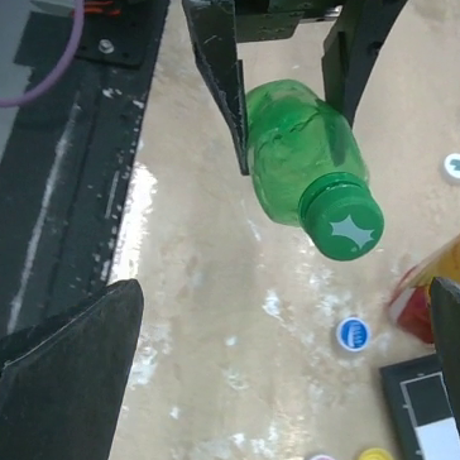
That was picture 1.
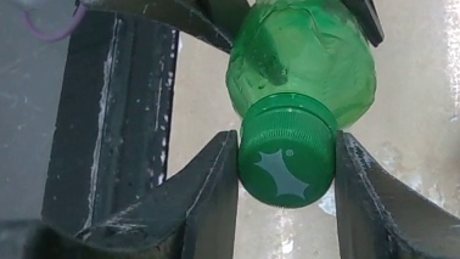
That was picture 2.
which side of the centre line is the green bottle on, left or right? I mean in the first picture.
right
